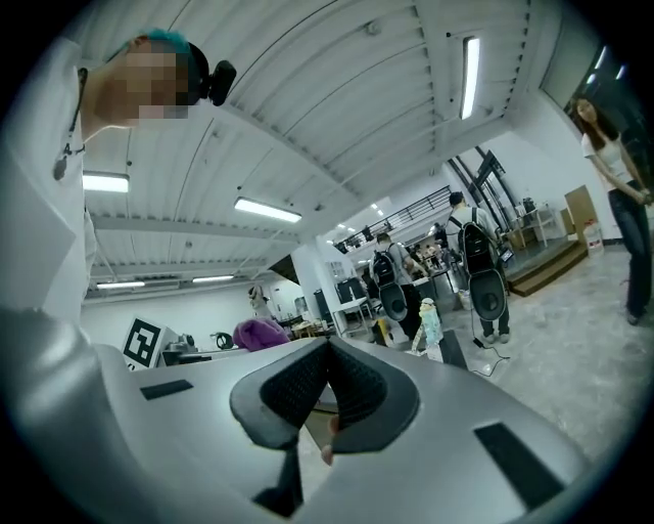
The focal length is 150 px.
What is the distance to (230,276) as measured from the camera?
398.2 cm

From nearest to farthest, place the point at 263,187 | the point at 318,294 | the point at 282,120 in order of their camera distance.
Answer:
the point at 282,120
the point at 263,187
the point at 318,294

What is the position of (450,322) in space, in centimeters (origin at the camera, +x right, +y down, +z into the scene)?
(193.5, 100.1, 198.5)

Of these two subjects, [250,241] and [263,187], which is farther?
[250,241]

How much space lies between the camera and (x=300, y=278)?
14.136 ft

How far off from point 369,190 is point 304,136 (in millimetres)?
1876

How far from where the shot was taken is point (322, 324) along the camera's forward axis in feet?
12.057

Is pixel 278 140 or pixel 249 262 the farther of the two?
pixel 249 262

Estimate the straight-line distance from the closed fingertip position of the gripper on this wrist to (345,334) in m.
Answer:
3.507

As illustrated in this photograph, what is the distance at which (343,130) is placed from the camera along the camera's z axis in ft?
5.130

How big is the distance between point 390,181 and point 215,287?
5364 millimetres

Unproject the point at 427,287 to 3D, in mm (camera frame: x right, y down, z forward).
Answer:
(1867, 511, 2600)

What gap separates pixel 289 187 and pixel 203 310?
4251 millimetres

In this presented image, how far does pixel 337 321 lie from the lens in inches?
129.14

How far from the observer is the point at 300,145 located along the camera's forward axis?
5.275 feet

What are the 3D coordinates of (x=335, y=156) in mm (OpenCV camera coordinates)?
(101, -1473, 1948)

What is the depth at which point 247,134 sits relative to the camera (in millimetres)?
1206

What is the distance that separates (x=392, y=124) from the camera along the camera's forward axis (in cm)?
160.1

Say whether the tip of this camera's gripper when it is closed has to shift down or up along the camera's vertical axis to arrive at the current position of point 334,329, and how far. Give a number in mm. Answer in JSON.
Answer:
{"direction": "down", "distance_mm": 1682}

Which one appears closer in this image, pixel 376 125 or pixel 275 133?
pixel 275 133

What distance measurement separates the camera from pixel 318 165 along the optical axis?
183.5cm

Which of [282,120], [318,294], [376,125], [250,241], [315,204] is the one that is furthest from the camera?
[318,294]

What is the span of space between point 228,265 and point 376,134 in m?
4.395

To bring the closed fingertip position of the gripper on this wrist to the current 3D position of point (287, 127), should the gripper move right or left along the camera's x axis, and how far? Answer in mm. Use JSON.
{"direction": "left", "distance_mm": 426}

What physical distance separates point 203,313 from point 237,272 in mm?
1604

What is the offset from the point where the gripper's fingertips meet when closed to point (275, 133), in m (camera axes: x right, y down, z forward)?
(-0.531, -1.332, 1.154)

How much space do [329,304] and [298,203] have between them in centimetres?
230.9
